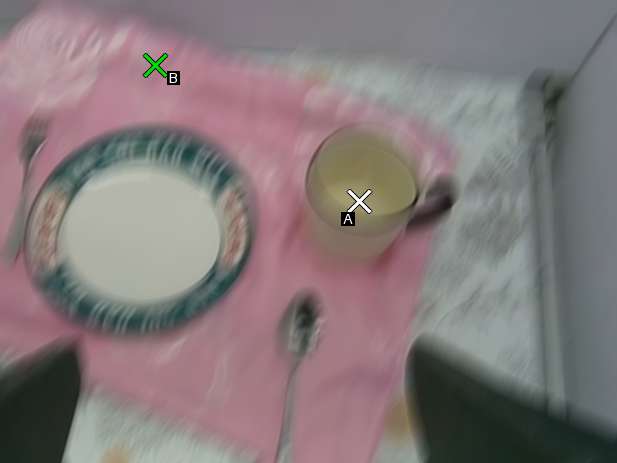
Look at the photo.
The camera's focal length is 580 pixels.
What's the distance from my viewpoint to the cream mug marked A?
0.535m
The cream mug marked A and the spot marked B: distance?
0.248m
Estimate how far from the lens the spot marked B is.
0.585m
